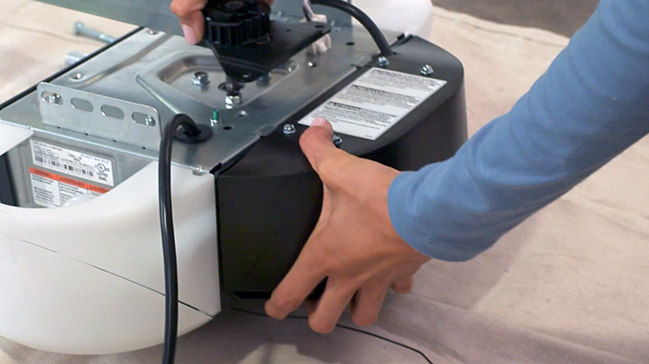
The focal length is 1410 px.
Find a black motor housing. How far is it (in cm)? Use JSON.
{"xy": [294, 187], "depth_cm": 108.2}
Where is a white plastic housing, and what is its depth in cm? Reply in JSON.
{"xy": [75, 254], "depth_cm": 106.3}
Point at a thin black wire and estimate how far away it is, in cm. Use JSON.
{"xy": [364, 333], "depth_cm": 120.1}
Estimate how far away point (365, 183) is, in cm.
104.3
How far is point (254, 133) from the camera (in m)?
1.13
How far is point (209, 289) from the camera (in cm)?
111.6
